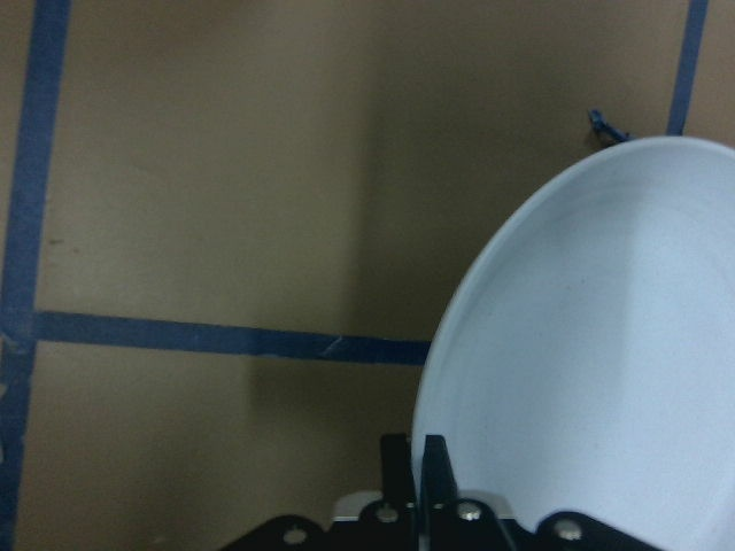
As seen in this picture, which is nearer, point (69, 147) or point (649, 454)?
point (69, 147)

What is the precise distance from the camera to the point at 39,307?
0.572 ft

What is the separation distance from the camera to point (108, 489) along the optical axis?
0.610 ft

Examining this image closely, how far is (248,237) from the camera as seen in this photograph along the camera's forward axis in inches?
7.48

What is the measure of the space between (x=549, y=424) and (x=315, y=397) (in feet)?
0.285

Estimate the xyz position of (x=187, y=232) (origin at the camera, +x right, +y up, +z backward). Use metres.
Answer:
(-0.063, 0.016, -0.184)

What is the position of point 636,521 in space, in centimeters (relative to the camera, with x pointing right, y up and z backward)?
(10.2, -9.4, -20.4)

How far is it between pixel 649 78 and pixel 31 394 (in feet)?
0.880

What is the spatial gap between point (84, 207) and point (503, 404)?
15.7 centimetres

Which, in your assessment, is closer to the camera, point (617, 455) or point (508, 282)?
point (508, 282)

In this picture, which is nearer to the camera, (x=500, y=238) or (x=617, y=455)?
(x=500, y=238)

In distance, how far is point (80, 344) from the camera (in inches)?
7.04

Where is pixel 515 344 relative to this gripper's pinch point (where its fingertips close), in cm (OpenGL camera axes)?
(3.8, 3.4, -2.7)

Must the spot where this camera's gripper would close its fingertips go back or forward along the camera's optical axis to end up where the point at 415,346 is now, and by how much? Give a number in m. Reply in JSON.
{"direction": "forward", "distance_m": 0.050}

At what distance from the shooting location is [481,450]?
18.5 centimetres

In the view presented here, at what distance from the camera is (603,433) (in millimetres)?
200

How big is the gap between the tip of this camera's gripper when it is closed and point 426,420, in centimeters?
1.7

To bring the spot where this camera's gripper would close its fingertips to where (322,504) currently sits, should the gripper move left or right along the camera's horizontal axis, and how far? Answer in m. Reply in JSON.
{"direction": "left", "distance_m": 0.031}

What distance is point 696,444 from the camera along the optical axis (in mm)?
207

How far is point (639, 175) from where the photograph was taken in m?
0.183

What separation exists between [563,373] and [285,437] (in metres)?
0.106

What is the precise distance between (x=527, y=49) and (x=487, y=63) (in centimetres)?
1.9

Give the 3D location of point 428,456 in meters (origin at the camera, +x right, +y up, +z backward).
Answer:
(0.016, -0.048, -0.143)

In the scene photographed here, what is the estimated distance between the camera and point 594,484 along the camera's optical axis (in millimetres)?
201

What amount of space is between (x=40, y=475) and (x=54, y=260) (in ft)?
0.241
